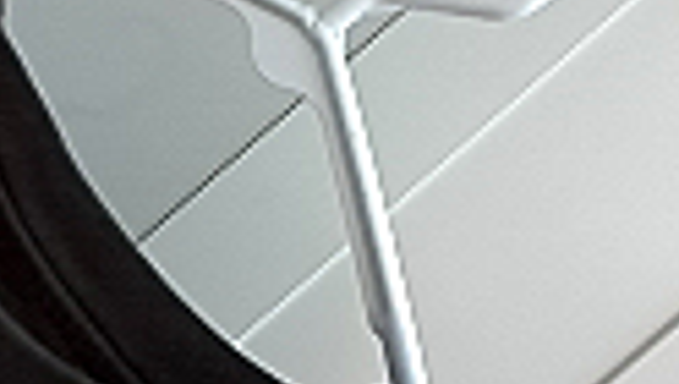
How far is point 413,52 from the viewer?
424 millimetres

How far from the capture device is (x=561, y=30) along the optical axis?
399 mm

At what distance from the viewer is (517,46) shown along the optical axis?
1.374 feet

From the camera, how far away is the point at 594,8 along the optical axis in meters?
0.40

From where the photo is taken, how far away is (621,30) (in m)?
0.40
